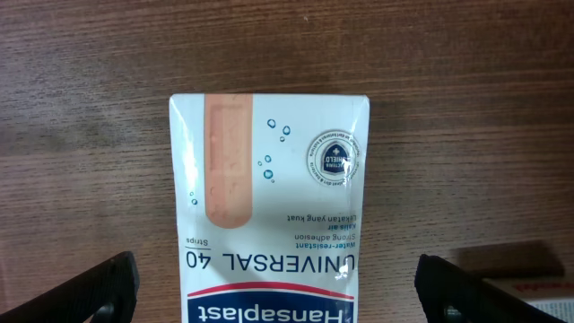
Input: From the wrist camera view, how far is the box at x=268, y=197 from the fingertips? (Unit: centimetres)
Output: 3.1cm
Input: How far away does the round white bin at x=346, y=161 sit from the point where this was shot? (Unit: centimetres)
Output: This photo doesn't show any round white bin.
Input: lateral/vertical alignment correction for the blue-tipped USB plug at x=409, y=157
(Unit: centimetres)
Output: I don't see a blue-tipped USB plug.
